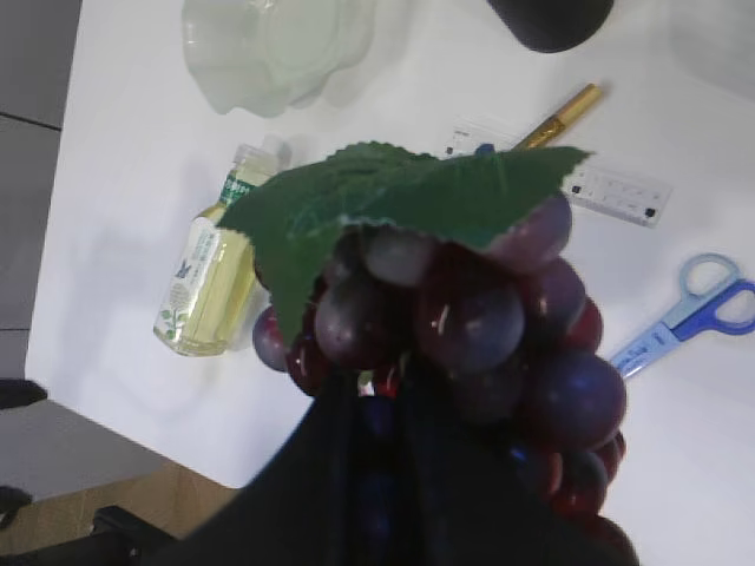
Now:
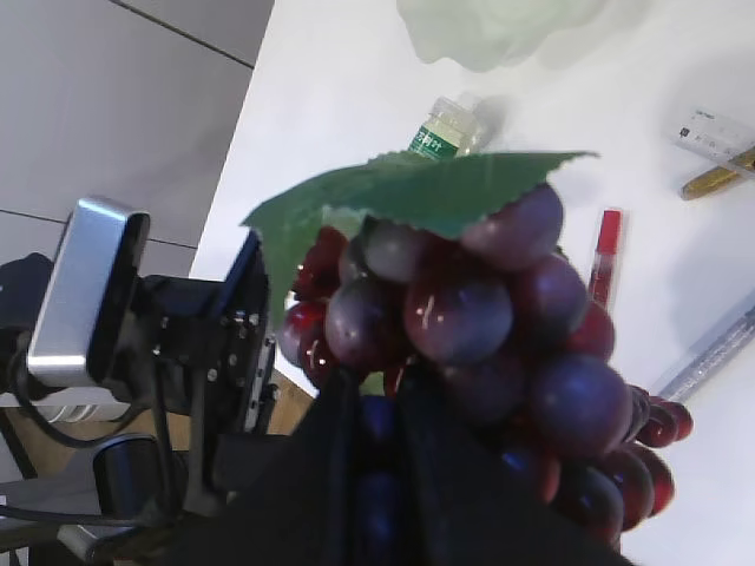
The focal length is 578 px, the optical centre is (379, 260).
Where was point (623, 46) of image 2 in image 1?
[393, 81]
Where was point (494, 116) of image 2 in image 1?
[297, 156]
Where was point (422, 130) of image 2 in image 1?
[230, 178]
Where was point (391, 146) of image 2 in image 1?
[206, 196]
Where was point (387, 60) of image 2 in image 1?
[189, 113]
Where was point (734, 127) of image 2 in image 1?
[488, 143]
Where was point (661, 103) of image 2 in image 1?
[430, 128]
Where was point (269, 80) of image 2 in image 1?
[73, 145]
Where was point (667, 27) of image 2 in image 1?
[424, 62]
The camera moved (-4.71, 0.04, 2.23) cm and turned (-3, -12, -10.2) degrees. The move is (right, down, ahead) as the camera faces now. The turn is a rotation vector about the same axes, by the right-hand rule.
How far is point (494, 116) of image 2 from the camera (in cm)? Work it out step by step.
Same point in image 1: (297, 156)
Lens distortion: small
Without the rotation = (297, 156) rotated by (3, 12, 10.2) degrees = (440, 123)
Disparity in x = 440 - 494 = -54 px
Pixels from centre = 440 - 379 = 61 px
Depth = (focal length × move right - pixels from centre × move ahead) / disparity = (578 × (-4.71) - 61 × 2.23) / (-54) = (-2722.38 - 136.03) / (-54) = -2858.41 / (-54) = 52.9 cm
